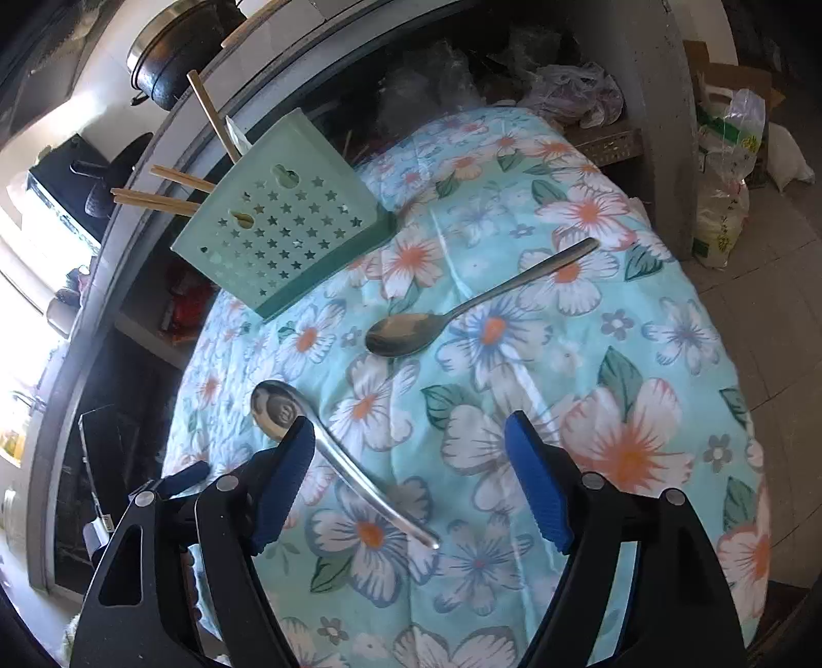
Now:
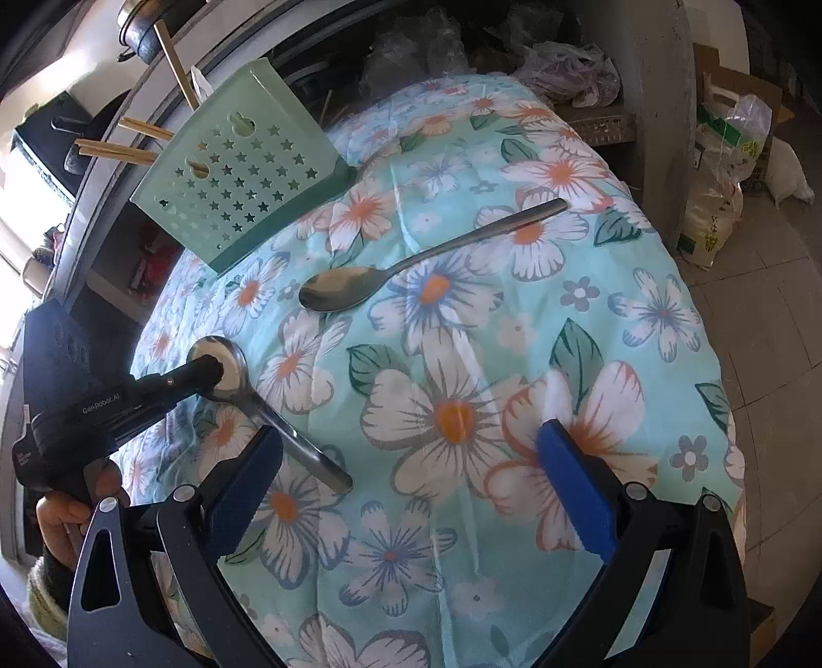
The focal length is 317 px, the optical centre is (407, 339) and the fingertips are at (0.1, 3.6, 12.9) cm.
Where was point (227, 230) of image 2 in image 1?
[274, 277]
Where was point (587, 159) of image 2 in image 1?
[609, 194]
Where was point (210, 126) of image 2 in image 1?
[253, 178]
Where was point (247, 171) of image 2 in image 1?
[293, 221]
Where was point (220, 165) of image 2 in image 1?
[265, 216]
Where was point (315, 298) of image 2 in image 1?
[383, 344]
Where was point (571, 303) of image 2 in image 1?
[610, 332]
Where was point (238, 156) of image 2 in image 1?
[283, 207]
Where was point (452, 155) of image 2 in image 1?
[488, 200]
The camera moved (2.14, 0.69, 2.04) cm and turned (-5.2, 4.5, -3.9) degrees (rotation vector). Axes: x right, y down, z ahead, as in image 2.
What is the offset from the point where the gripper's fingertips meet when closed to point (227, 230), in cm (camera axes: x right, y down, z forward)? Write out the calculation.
Same point in image 1: (274, 277)
Lens distortion: too large to triangulate
Depth ≈ 25.3 cm
Right of the camera ≈ -17.0 cm
Down from the camera ≈ -10.3 cm
From the fingertips = (right, down, depth) - fingertips = (-17.0, -10.3, 25.3) - (0.1, 3.6, 12.9) = (-17.1, -13.9, 12.4) cm
Would closing now pinch that exact spot? no
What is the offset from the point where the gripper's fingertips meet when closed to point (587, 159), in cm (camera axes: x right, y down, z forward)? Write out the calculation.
Same point in image 1: (609, 194)
Lens distortion: too large to triangulate
Depth ≈ 15.9 cm
Right of the camera ≈ 11.9 cm
Down from the camera ≈ -11.9 cm
From the fingertips = (right, down, depth) - fingertips = (11.9, -11.9, 15.9) - (0.1, 3.6, 12.9) = (11.8, -15.5, 3.0) cm
Would closing now pinch that exact spot? no
